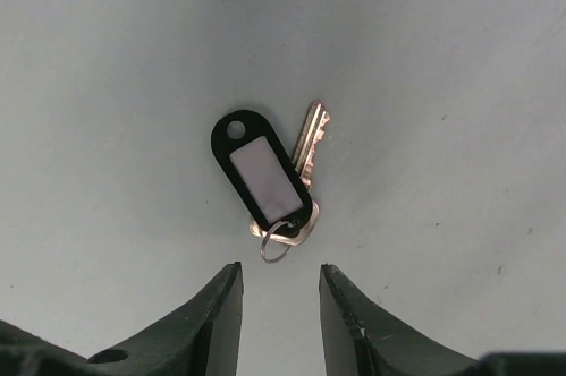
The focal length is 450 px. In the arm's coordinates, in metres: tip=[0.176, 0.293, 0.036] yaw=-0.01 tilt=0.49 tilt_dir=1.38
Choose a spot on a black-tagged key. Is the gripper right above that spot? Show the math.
Black-tagged key: pixel (250, 153)
Spot straight below the gripper: (275, 244)
Offset right in the picture ~ -0.008 m
Offset up in the picture ~ 0.037 m
Picture right, in the arm's axes = (cos(yaw), sin(yaw)) = (cos(-0.01), sin(-0.01)) = (1.000, -0.010)
Picture up, in the arm's axes = (-sin(yaw), cos(yaw)) = (0.010, 1.000)
Move = offset right * picture right + offset up * picture up = -0.008 * (1.000, -0.010) + 0.037 * (0.010, 1.000) = (-0.008, 0.037) m
Target = tip + move = (0.176, 0.293) + (-0.008, 0.037) = (0.168, 0.330) m
Length of the move = sqrt((-0.008)**2 + 0.037**2) = 0.038 m
Lined up (within 0.02 m)? 0.038 >= 0.02, so no
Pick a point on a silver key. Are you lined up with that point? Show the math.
Silver key: pixel (318, 118)
Spot straight below the gripper: (275, 244)
Offset right in the picture ~ 0.016 m
Offset up in the picture ~ 0.048 m
Picture right, in the arm's axes = (cos(yaw), sin(yaw)) = (cos(-0.01), sin(-0.01)) = (1.000, -0.010)
Picture up, in the arm's axes = (-sin(yaw), cos(yaw)) = (0.010, 1.000)
Move = offset right * picture right + offset up * picture up = 0.016 * (1.000, -0.010) + 0.048 * (0.010, 1.000) = (0.016, 0.048) m
Target = tip + move = (0.176, 0.293) + (0.016, 0.048) = (0.192, 0.341) m
Length of the move = sqrt(0.016**2 + 0.048**2) = 0.051 m
Lined up (within 0.02 m)? 0.051 >= 0.02, so no
